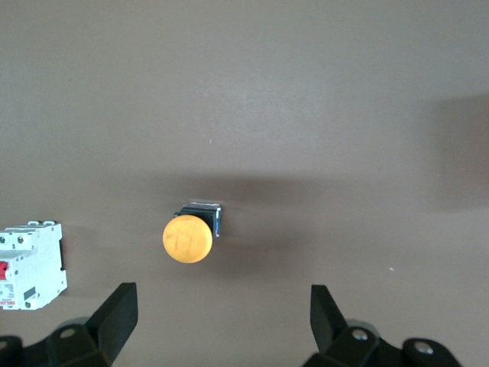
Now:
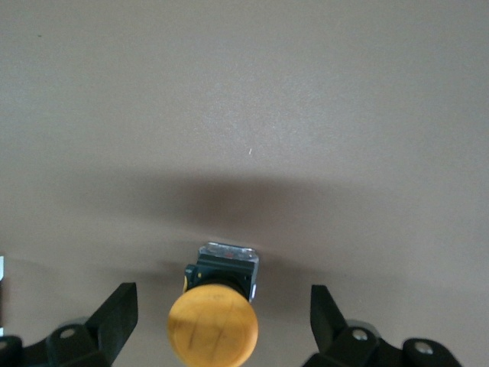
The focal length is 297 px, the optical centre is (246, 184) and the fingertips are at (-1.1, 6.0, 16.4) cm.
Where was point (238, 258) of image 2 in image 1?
[206, 208]
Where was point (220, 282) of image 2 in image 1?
[191, 215]
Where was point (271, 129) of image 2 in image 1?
[222, 125]
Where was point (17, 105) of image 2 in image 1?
[59, 125]
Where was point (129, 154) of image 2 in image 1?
[133, 150]
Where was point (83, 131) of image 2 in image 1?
[103, 138]
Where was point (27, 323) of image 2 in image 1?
[82, 267]
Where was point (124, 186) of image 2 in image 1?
[132, 171]
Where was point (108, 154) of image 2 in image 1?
[120, 151]
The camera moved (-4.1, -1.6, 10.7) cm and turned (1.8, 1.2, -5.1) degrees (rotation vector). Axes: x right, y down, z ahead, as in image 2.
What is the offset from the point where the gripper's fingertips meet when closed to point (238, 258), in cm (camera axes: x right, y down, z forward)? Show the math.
In image 1: (206, 208)
Lens distortion: small
Corrected for the turn = (206, 208) rotated by (-1.8, -1.2, 5.1) degrees = (197, 214)
Disparity in y = 214 - 258 = -44 px
Pixels from centre = 214 - 184 = 30 px
Depth = (focal length * move down - pixels from centre * move ahead) / disparity = (297 * (-1.6) - 30 * 10.7) / (-44) = (-475.2 - 321) / (-44) = -796.2 / (-44) = 18.1 cm
Right of the camera = (x - centre x) * depth / focal length = (238 - 246) * 18.1 / 297 = -0.5 cm
Down from the camera = (y - centre y) * depth / focal length = (258 - 184) * 18.1 / 297 = 4.5 cm
Offset = (right, down, depth) - fingertips = (-0.5, 4.5, 18.1) - (-1.1, 6.0, 16.4) = (0.6, -1.5, 1.7) cm
Would closing now pinch that exact spot? no
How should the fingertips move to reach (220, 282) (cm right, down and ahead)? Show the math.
In image 1: (191, 215)
Lens distortion: small
Corrected for the turn = (191, 215) rotated by (-1.8, -1.2, 5.1) degrees = (181, 219)
Disparity in y = 219 - 282 = -63 px
Pixels from centre = 219 - 184 = 35 px
Depth = (focal length * move down - pixels from centre * move ahead) / disparity = (297 * (-1.6) - 35 * 10.7) / (-63) = (-475.2 - 374.5) / (-63) = -849.7 / (-63) = 13.5 cm
Right of the camera = (x - centre x) * depth / focal length = (220 - 246) * 13.5 / 297 = -1.2 cm
Down from the camera = (y - centre y) * depth / focal length = (282 - 184) * 13.5 / 297 = 4.5 cm
Offset = (right, down, depth) - fingertips = (-1.2, 4.5, 13.5) - (-1.1, 6.0, 16.4) = (-0.1, -1.5, -2.9) cm
Would closing now pinch that exact spot? no
